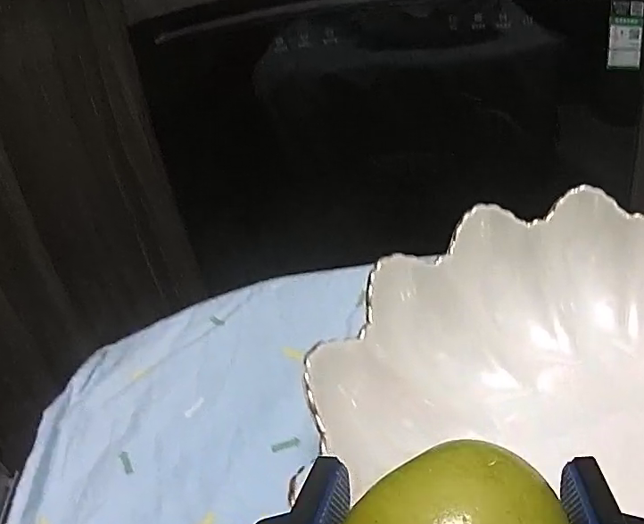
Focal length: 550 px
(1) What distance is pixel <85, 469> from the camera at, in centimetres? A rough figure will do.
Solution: 27
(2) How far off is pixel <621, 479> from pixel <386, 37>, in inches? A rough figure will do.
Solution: 20
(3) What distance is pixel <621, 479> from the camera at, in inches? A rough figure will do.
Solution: 8
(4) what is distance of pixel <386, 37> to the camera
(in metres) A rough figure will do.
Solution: 0.57
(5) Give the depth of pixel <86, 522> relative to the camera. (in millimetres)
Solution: 241
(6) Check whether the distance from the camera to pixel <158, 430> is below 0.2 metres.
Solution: no
